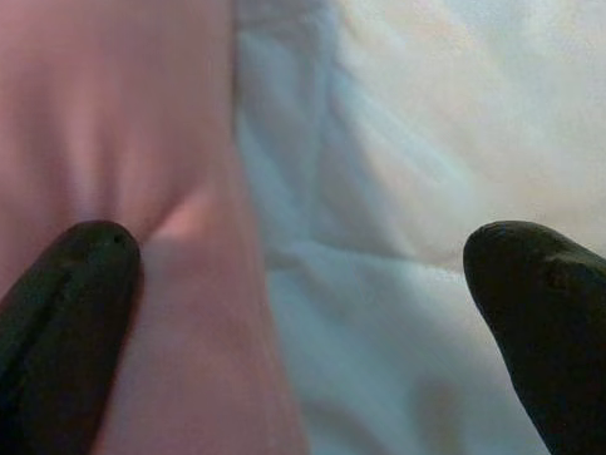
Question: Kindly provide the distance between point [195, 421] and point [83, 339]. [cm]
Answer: 2.8 cm

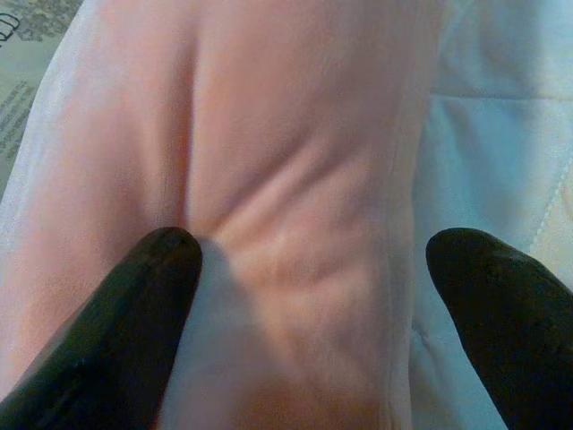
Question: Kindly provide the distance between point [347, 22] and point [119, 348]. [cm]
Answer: 8.5 cm

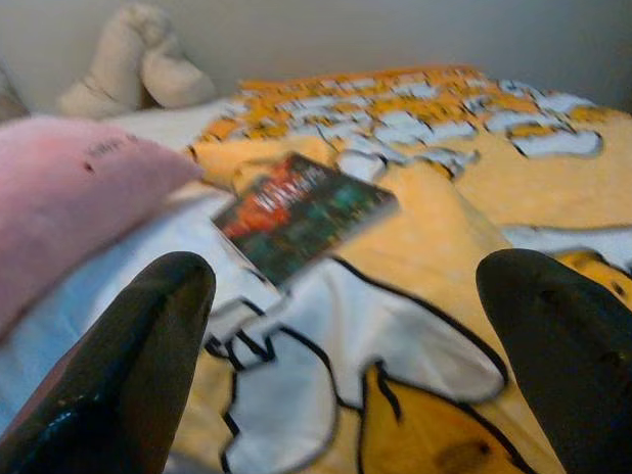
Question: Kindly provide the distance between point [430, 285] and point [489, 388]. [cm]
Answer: 7.8 cm

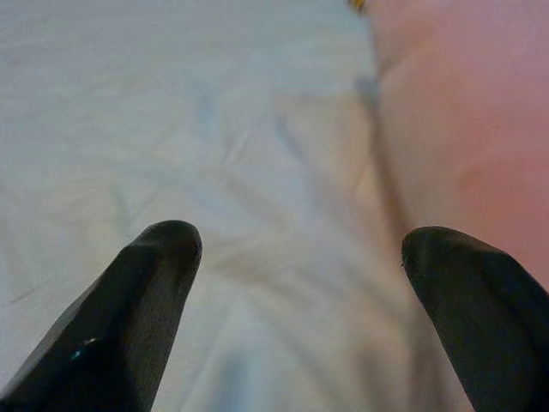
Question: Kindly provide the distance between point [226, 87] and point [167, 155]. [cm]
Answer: 13.7 cm

